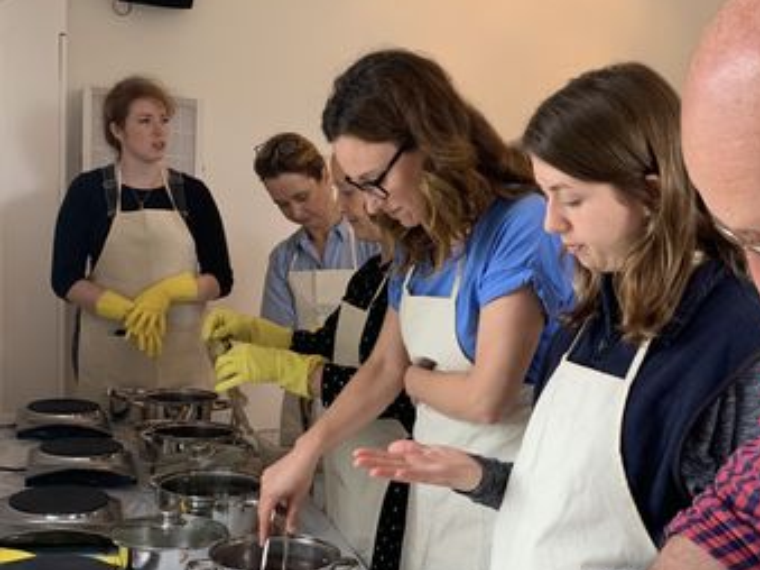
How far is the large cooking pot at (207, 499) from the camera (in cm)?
187.4
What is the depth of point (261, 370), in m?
2.37
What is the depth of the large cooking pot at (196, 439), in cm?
231.6
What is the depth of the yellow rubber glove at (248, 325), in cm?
280.7
